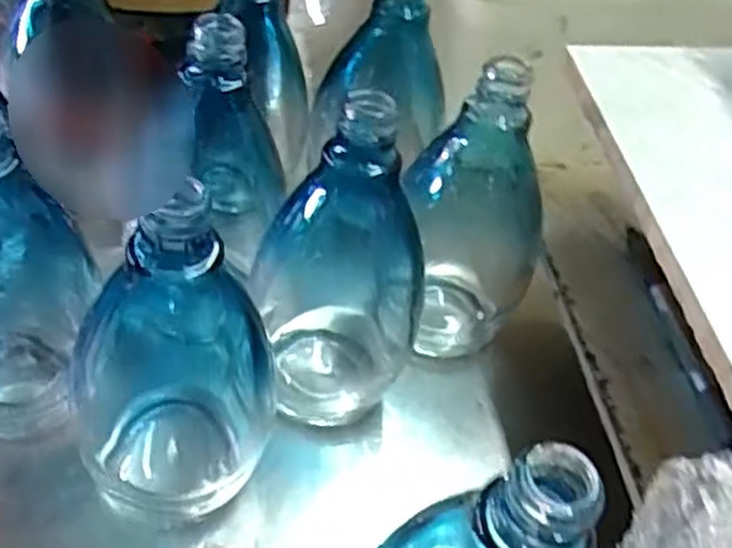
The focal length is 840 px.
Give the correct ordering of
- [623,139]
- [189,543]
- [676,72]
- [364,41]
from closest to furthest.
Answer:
1. [189,543]
2. [623,139]
3. [676,72]
4. [364,41]

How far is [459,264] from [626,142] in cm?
12.3

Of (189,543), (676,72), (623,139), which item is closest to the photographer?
(189,543)

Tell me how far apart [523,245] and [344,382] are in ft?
0.40

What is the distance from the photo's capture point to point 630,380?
350 millimetres

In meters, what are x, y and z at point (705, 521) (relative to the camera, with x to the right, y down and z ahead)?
(0.084, 0.062, 0.213)

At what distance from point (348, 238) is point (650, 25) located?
0.731 feet

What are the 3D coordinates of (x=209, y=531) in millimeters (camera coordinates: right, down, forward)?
(-61, 101, 326)

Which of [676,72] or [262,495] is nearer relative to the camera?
[262,495]

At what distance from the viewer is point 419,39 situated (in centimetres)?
44.3

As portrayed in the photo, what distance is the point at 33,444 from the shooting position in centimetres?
34.4

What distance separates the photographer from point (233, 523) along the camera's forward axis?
0.33 meters

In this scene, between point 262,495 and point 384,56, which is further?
point 384,56

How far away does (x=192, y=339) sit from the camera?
35.8cm

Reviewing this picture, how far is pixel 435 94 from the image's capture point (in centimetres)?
47.8

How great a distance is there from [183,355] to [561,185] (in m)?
0.21

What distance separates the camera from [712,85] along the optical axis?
1.274ft

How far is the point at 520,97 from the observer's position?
0.35 metres

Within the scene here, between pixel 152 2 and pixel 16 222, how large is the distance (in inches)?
9.08

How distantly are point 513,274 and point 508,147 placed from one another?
0.319 feet

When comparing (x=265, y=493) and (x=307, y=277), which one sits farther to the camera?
(x=307, y=277)

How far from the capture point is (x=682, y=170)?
348 millimetres

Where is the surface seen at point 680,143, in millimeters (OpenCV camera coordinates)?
(132, -55, 360)
